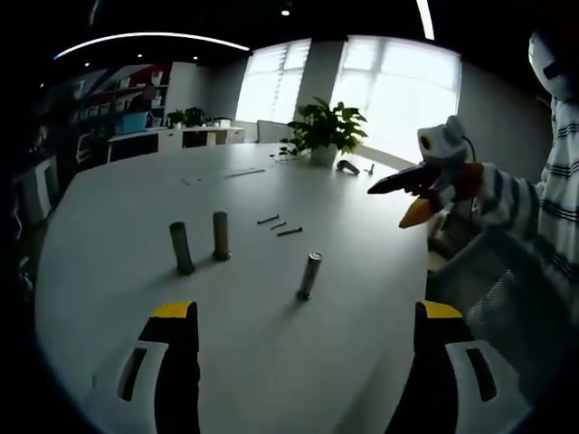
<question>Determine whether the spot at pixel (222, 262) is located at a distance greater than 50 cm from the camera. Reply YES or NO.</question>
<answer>NO</answer>
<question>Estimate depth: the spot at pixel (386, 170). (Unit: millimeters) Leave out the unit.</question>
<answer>1457</answer>
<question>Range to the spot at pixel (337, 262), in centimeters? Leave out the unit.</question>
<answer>28.9</answer>
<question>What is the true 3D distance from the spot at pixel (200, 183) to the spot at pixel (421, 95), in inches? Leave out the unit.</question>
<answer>102.9</answer>
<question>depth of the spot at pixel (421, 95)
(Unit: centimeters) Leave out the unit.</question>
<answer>169.2</answer>
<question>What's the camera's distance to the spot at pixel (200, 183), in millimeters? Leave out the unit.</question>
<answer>462</answer>
